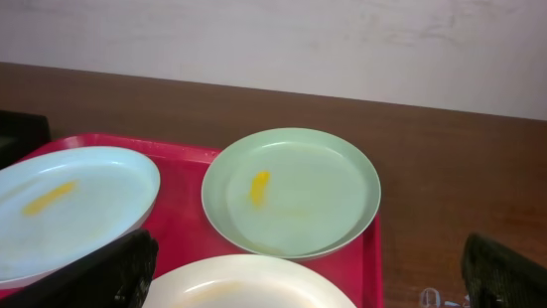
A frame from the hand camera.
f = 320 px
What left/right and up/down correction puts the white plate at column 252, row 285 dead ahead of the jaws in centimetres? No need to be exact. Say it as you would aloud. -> four centimetres to the left, fifteen centimetres down
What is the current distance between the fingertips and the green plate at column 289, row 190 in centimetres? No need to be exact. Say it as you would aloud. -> twenty-seven centimetres
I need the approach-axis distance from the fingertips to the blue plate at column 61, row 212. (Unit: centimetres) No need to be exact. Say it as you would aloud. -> eighteen centimetres
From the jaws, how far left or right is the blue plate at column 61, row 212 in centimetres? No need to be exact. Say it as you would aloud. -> twenty-five centimetres to the left
